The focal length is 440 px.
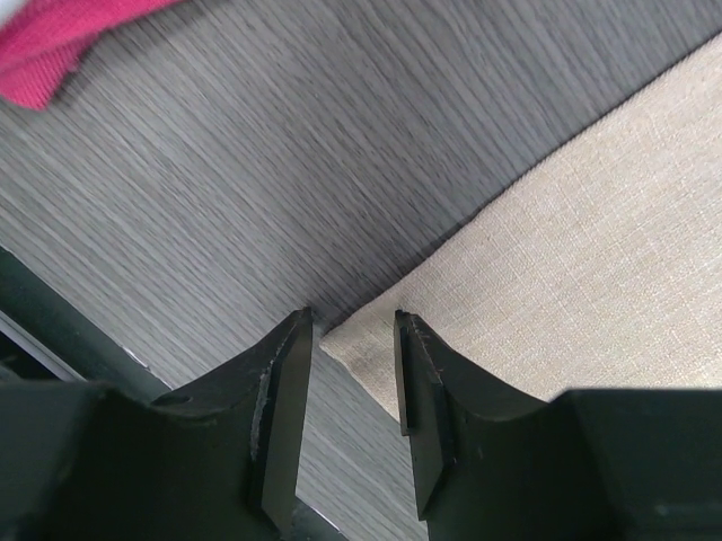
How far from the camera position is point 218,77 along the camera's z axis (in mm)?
128

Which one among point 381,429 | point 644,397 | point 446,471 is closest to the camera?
point 644,397

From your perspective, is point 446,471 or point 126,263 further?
point 126,263

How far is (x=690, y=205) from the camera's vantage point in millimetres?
139

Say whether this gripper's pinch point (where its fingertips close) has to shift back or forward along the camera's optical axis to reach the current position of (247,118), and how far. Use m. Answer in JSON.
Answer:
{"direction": "back", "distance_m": 0.018}

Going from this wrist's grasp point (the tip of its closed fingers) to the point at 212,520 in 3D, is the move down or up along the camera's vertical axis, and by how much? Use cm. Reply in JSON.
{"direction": "down", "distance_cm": 1.8}

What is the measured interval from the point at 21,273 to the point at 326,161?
123mm

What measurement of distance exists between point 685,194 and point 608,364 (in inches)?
2.50

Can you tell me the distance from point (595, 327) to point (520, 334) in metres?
0.026

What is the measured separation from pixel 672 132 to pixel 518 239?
0.054 metres

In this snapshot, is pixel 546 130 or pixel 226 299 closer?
pixel 546 130

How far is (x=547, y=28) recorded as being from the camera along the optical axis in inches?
4.83

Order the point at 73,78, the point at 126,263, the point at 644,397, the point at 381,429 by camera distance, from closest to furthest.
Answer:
the point at 644,397, the point at 73,78, the point at 126,263, the point at 381,429

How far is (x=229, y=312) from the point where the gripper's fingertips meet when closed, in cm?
4.4

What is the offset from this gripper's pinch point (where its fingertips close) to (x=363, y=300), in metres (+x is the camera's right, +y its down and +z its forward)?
(0.003, -0.008, 0.003)

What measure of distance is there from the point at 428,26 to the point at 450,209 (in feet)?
0.174

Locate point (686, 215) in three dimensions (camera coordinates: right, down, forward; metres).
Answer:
(0.104, -0.017, 0.140)

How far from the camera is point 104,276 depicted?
150 millimetres

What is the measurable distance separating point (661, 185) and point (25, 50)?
0.181 metres

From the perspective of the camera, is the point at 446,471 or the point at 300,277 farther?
the point at 300,277

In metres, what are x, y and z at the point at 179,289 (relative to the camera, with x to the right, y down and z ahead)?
(-0.063, 0.007, 0.151)

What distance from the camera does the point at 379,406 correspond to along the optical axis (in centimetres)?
16.7

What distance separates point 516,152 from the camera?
134mm

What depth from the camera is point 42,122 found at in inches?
5.19

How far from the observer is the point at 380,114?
131 mm

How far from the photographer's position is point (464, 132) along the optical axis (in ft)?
0.435

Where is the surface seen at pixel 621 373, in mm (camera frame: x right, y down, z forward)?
(95, 38, 161)
